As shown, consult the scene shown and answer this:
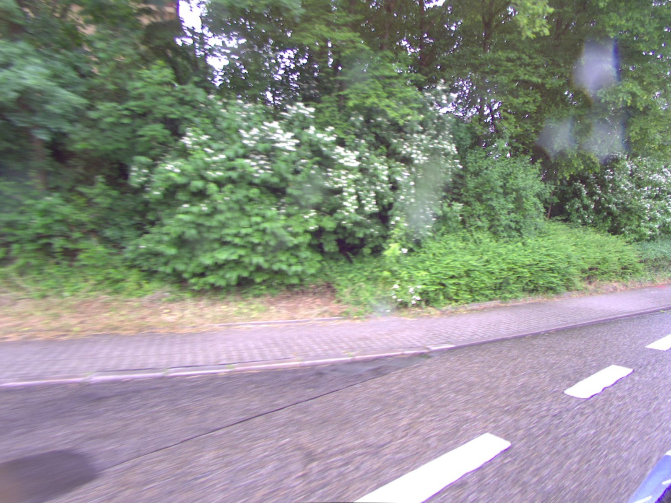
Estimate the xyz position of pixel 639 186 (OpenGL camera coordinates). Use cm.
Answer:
(1062, 218, -1425)

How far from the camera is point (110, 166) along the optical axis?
9117mm

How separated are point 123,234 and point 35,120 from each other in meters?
2.36

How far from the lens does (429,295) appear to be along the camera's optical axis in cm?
883

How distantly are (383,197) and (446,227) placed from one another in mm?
3008

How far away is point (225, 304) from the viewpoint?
7.57 m

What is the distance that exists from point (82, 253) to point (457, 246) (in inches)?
293

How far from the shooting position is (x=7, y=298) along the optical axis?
6998mm

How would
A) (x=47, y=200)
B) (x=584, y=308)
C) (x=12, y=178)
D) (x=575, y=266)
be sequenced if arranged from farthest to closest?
(x=575, y=266) → (x=584, y=308) → (x=12, y=178) → (x=47, y=200)

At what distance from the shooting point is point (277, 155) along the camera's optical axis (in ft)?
26.2

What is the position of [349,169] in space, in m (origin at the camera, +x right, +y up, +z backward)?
(0.30, 1.62, -8.52)

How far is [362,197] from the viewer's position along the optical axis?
8193 mm

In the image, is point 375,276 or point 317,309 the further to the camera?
point 375,276

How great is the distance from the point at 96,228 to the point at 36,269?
1.15 metres

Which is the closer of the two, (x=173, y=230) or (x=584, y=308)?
(x=173, y=230)

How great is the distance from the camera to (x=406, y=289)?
7941mm

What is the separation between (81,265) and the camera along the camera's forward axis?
731cm

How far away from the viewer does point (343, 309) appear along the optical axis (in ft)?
25.0

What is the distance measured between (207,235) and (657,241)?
50.6 feet

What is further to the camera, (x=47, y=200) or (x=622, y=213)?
(x=622, y=213)

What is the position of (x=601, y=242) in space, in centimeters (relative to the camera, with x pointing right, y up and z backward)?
(783, 27, -1209)

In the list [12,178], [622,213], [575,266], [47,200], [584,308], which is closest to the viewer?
[47,200]

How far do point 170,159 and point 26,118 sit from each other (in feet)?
6.74
